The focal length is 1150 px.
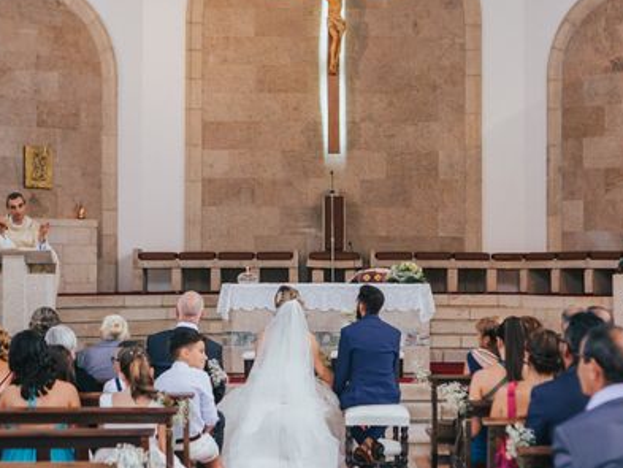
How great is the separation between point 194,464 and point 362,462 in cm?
187

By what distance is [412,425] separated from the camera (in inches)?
373

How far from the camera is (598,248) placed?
14551 millimetres

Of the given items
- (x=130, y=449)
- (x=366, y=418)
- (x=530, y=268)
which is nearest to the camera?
(x=130, y=449)

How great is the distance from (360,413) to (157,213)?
331 inches

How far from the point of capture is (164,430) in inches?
198

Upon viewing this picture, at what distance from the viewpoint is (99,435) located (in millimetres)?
4241

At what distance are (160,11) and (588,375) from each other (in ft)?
41.1

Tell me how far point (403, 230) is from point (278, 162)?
1.92 metres

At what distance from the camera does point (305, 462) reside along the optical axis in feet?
21.3

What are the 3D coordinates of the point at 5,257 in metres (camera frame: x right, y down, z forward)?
(-2.92, 0.23, 11.01)

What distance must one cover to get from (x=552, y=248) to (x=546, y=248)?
82mm

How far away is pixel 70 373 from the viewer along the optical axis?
5.44m

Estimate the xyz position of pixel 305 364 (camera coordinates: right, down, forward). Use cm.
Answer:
(-4, 79, 693)

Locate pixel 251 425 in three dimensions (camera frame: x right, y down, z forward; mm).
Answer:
(-349, 1112, 6650)

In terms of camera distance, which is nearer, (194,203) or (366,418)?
(366,418)

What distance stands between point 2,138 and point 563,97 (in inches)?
283

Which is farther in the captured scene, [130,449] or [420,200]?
[420,200]

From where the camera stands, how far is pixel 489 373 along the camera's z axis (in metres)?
5.57

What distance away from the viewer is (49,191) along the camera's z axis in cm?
1465

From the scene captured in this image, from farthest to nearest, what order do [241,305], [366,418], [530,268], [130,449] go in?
[530,268] → [241,305] → [366,418] → [130,449]

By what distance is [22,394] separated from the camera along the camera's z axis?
5.01 m
